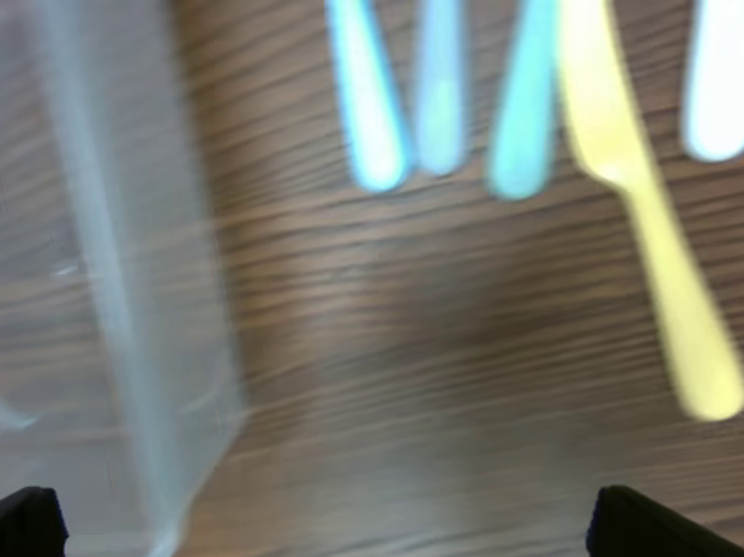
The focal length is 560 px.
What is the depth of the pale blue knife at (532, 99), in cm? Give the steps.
Actual size ≈ 1.9 cm
Edge pixels: (501, 98), (554, 101)
Size in the image = √((554 − 501)² + (101 − 98)²) = 53 px
Depth = focal length × actual size / size in the image = 560 × 1.9 / 53 = 20.1 cm
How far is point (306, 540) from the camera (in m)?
0.270
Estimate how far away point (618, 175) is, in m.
0.204
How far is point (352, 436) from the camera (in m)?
0.253
